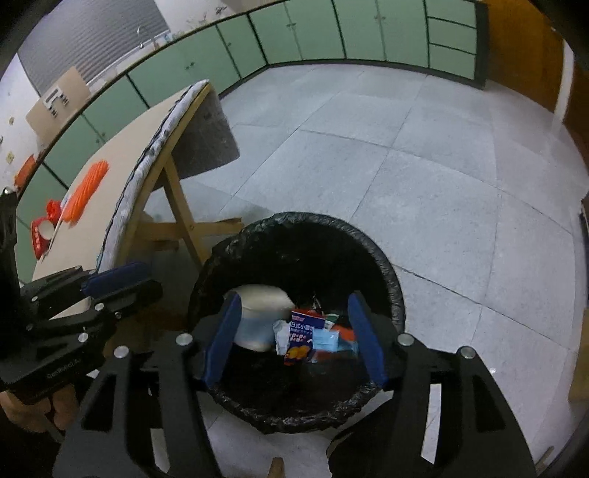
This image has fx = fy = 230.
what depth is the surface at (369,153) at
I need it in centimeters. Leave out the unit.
83.0

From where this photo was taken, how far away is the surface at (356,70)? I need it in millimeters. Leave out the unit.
1356

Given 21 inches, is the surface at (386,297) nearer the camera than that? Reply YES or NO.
YES

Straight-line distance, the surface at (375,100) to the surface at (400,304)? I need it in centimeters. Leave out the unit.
121.0

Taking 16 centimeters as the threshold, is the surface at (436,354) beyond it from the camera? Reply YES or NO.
NO

